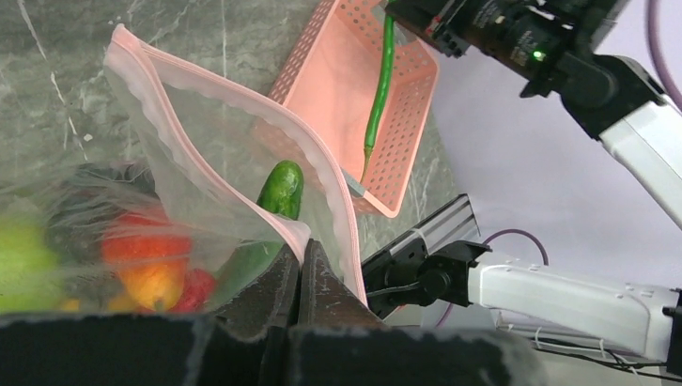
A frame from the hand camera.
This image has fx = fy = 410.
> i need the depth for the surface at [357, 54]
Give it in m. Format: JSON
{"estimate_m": 0.649}
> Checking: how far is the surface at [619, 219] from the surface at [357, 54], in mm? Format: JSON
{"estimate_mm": 490}
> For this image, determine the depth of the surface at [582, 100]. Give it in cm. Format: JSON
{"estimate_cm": 37.1}
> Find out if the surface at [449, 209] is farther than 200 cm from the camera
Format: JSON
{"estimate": false}
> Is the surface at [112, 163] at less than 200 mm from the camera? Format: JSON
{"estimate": false}
